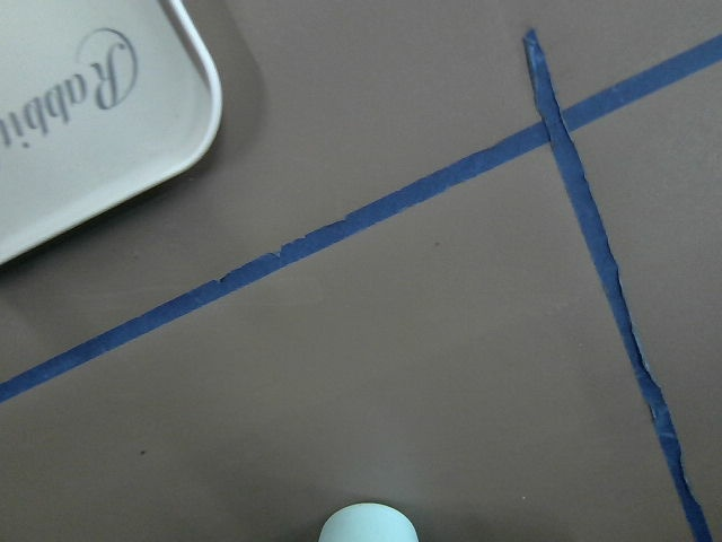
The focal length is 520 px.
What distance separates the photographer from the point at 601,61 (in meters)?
0.210

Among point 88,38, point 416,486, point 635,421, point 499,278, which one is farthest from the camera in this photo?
point 416,486

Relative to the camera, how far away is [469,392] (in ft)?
0.901

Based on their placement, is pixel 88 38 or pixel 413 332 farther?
pixel 413 332

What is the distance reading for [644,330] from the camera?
25.7cm

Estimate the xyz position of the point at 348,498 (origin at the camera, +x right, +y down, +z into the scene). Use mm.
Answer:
(-8, 131, 307)

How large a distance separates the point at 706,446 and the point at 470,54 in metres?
0.242

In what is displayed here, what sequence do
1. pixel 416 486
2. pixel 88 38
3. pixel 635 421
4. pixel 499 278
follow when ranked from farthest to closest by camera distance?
pixel 416 486 → pixel 635 421 → pixel 499 278 → pixel 88 38

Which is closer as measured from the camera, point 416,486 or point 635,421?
point 635,421

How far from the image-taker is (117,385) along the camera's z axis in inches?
11.06

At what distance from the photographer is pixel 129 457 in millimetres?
301

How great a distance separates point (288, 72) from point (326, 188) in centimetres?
5.0

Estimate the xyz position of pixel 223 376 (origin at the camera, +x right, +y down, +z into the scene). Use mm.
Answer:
(-72, 54, 276)

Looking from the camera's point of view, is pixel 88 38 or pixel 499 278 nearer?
pixel 88 38

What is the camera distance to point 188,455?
0.299m

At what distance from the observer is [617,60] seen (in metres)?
0.210

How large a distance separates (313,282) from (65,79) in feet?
0.445

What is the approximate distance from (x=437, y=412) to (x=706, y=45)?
0.205 meters

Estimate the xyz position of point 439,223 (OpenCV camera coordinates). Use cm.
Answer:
(3.5, -2.3, 23.9)

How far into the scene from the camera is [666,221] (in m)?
0.235

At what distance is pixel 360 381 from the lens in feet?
0.900

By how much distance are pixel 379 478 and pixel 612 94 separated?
228 millimetres

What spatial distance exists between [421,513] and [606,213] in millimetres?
198
